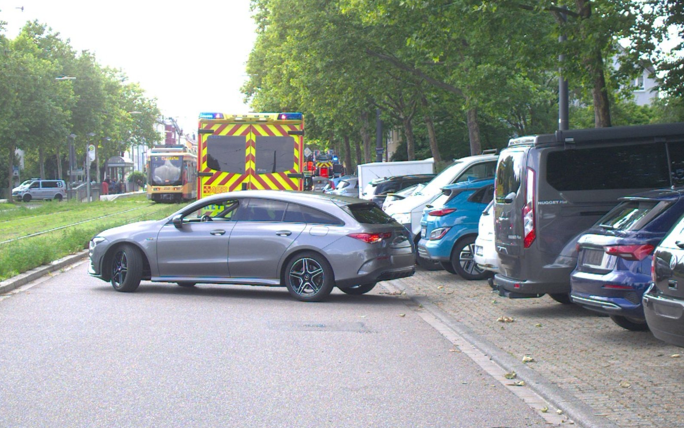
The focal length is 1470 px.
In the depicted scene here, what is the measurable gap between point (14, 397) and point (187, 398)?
1218 mm

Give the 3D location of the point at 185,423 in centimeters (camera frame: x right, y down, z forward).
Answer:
(-100, 133, 938)

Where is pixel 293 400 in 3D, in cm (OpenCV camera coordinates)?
(-35, 133, 1055)

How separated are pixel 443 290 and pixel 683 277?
10215 millimetres

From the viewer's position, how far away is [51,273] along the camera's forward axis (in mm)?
22537

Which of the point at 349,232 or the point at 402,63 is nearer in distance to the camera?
the point at 349,232

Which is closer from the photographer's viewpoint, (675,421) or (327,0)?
(675,421)

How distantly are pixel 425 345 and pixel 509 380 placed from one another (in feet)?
7.87

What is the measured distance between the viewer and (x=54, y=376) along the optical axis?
449 inches

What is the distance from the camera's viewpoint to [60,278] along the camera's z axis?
22473mm

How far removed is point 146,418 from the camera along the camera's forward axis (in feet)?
31.4

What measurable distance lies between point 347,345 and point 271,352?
980 millimetres

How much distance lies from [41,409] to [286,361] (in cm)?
309

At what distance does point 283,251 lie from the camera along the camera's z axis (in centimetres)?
1927

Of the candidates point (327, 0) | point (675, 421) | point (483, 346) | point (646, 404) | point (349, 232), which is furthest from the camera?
point (327, 0)

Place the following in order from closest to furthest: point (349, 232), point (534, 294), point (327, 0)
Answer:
point (534, 294), point (349, 232), point (327, 0)

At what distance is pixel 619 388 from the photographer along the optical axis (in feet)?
35.6

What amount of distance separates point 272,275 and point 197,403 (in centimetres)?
913

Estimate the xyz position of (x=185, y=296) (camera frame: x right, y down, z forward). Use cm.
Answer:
(-208, 109, 1959)

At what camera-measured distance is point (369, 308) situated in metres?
18.3

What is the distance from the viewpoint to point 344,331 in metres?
15.4

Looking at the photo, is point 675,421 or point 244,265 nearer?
point 675,421

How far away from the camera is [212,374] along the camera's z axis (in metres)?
11.8
